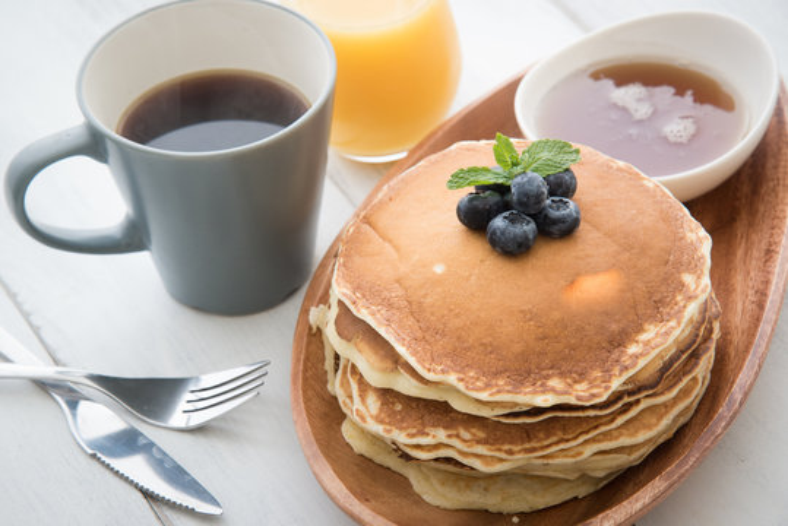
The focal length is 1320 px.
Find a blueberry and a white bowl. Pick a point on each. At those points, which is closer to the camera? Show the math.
Blueberry: pixel (512, 233), depth: about 40.8 cm
White bowl: pixel (684, 47), depth: about 52.3 cm
Comparison: 40.8 < 52.3
Answer: blueberry
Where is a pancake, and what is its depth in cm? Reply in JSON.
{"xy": [518, 336], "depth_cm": 40.4}
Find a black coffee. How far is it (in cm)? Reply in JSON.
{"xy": [212, 111], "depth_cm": 47.3}
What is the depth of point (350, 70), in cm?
50.5
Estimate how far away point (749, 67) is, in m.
0.506
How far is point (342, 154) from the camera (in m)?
0.545
